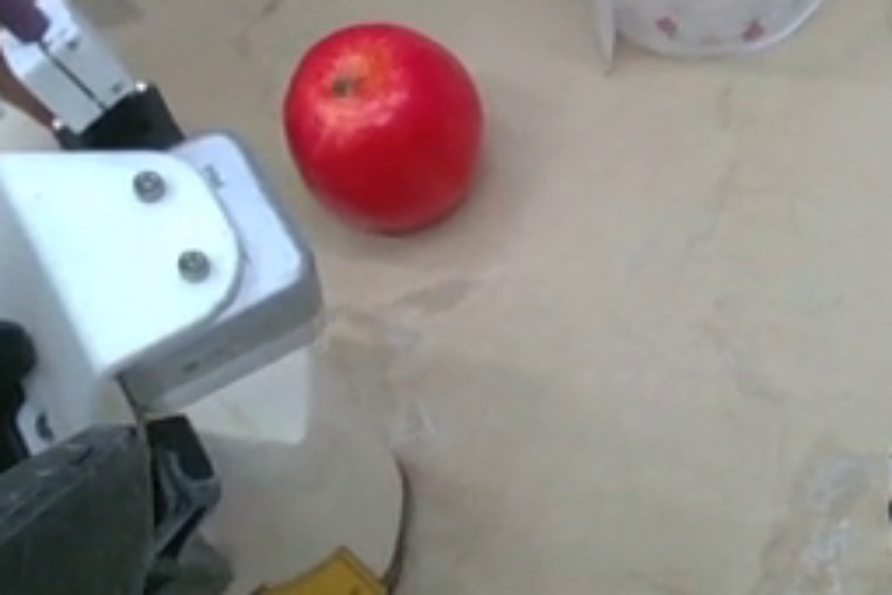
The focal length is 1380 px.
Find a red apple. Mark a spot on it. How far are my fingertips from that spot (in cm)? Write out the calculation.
Where the fingertips would meet: at (515, 453), depth ≈ 14.9 cm
Red apple: at (379, 110), depth ≈ 50.7 cm
Forward = object depth - fingertip depth = 50.7 - 14.9 = 35.8 cm
Right of the fingertips ≈ -5.3 cm
Down from the fingertips ≈ -8.3 cm
Distance = √(forward² + right² + down²) = √(35.8² + (-5.3)² + (-8.3)²) = 37.1 cm
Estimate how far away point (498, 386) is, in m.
0.516
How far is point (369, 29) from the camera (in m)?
0.526
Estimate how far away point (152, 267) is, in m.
0.250
